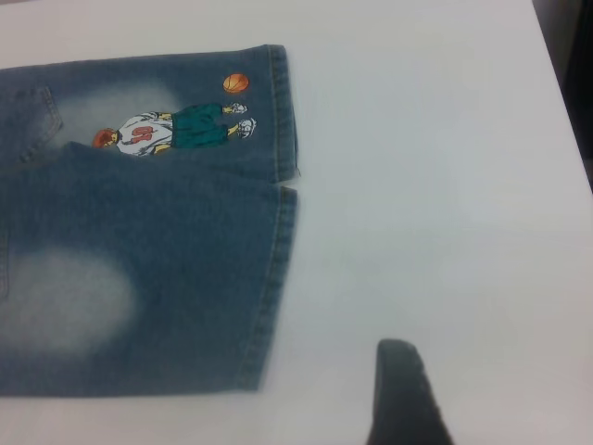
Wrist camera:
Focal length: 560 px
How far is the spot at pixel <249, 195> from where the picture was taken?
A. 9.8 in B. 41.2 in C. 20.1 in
C. 20.1 in

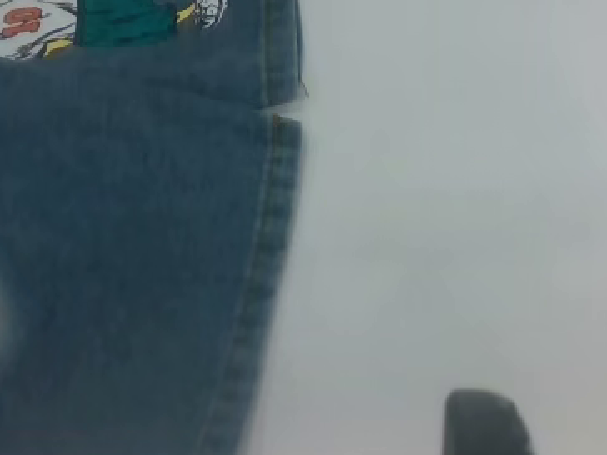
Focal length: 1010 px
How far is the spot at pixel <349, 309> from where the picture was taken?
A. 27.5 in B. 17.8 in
B. 17.8 in

